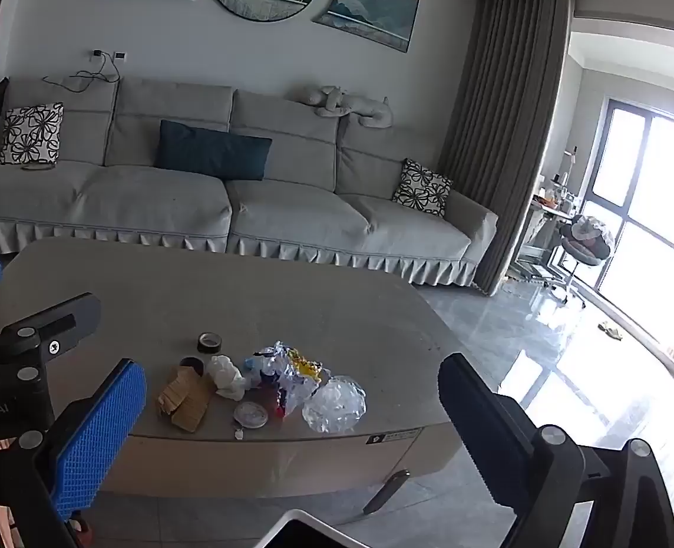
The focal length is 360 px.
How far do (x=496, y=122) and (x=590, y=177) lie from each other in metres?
2.014

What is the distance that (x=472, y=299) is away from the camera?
7.899ft

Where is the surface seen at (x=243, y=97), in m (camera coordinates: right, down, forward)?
(-0.567, -1.110, 2.022)

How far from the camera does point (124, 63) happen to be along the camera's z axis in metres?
1.717

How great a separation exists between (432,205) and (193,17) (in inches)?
80.55

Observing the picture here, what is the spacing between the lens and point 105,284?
0.734 meters

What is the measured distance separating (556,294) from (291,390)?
3396 mm

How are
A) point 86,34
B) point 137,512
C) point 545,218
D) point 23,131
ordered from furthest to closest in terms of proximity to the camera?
point 545,218, point 86,34, point 23,131, point 137,512

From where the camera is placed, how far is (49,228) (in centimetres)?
123.4

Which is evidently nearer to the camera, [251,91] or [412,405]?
[412,405]

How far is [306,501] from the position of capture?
827 millimetres

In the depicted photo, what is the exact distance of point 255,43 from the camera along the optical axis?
1995 mm

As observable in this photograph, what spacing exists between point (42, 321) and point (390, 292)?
3.504 feet

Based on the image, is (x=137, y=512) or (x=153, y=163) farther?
(x=153, y=163)

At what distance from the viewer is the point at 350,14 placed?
6.875 ft

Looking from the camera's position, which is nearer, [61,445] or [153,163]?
[61,445]

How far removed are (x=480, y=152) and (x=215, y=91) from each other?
76.69 inches

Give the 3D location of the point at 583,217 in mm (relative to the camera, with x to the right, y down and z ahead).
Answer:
(2517, -535, 3000)

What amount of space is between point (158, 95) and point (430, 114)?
6.793 ft

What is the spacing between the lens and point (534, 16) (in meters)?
1.863

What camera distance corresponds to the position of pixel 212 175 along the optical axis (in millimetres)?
1865

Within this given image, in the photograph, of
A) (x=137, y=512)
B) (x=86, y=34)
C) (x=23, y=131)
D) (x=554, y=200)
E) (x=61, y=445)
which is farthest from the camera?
(x=554, y=200)

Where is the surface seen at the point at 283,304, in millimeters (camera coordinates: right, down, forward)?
(-133, 77, 902)
